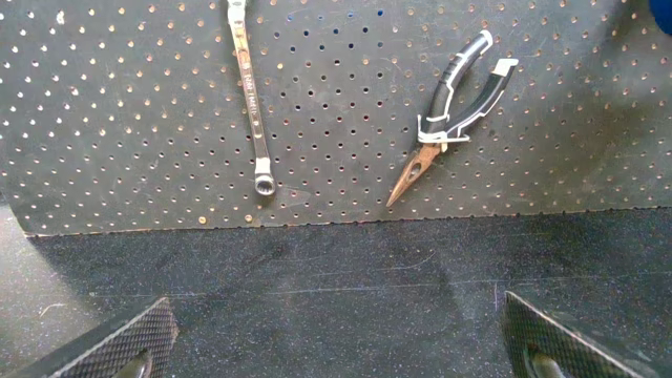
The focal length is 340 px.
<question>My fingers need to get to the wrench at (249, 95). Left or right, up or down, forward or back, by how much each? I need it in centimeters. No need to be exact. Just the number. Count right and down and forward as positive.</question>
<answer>(-9, -1, 23)</answer>
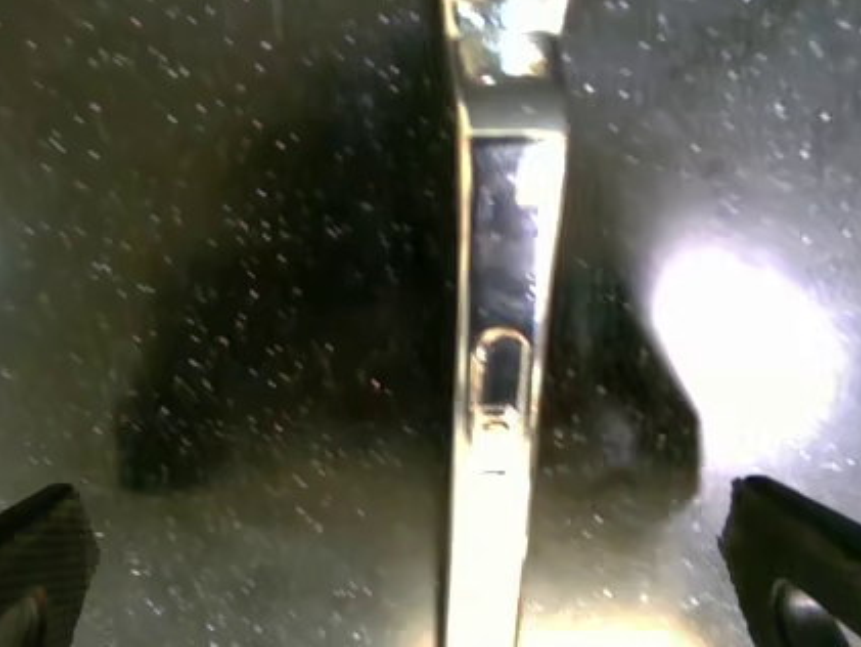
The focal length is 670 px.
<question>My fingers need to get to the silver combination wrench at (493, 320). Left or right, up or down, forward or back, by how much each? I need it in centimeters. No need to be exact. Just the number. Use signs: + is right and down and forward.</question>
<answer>(1, -3, 1)</answer>
